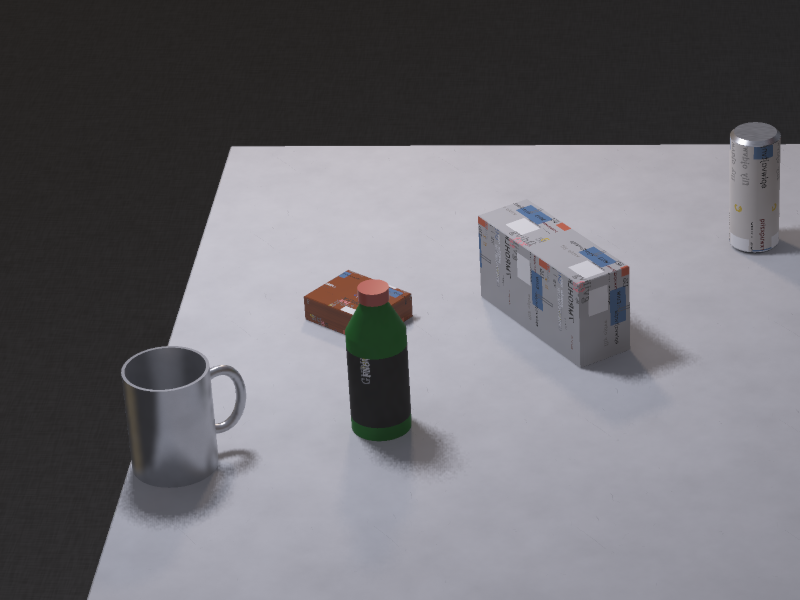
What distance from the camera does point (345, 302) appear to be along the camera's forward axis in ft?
9.504

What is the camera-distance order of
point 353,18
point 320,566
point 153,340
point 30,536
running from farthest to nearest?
point 353,18
point 153,340
point 30,536
point 320,566

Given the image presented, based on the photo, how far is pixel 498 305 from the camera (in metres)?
2.923

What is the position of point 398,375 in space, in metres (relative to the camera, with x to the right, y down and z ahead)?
(-0.001, 0.072, 2.688)

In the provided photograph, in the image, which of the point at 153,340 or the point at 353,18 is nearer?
the point at 153,340

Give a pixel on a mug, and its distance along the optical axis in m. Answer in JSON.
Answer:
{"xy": [175, 414], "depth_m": 2.624}

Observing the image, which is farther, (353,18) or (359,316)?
(353,18)

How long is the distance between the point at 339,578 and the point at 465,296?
516 millimetres

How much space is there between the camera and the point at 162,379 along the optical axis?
2696 millimetres

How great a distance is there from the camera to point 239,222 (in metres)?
3.123

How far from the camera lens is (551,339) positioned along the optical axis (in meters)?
2.847

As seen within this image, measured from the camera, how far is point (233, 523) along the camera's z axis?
2.606 meters

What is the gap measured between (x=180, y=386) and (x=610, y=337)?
440 mm

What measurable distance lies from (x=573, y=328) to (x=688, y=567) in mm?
370

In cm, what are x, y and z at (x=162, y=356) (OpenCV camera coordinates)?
(-22.7, 5.4, 268.4)

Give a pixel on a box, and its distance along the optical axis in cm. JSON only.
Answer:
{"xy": [555, 282], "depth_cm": 280.5}

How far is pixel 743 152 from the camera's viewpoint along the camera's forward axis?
294.2 cm

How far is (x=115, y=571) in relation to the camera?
2548mm

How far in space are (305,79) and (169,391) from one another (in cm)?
254.0
